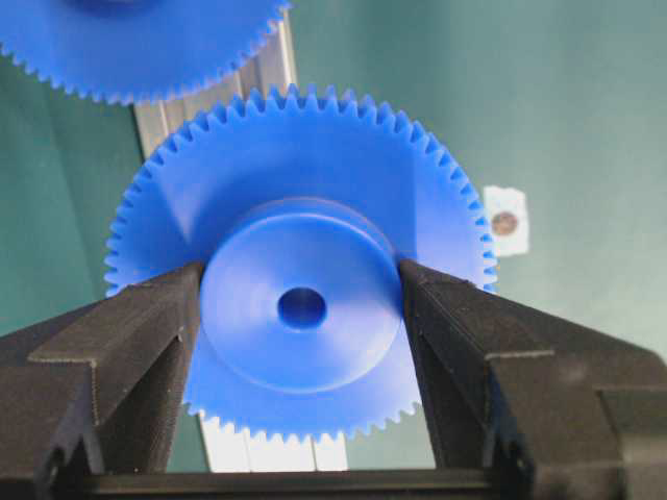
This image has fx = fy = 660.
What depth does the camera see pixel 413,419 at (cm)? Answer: 32.9 cm
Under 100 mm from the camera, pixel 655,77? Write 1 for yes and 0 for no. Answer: 0
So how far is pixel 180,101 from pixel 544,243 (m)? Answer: 0.168 m
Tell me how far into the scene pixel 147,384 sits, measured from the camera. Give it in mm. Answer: 133 mm
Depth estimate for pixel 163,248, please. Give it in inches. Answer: 6.6 in
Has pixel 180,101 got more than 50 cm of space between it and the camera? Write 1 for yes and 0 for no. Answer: 0
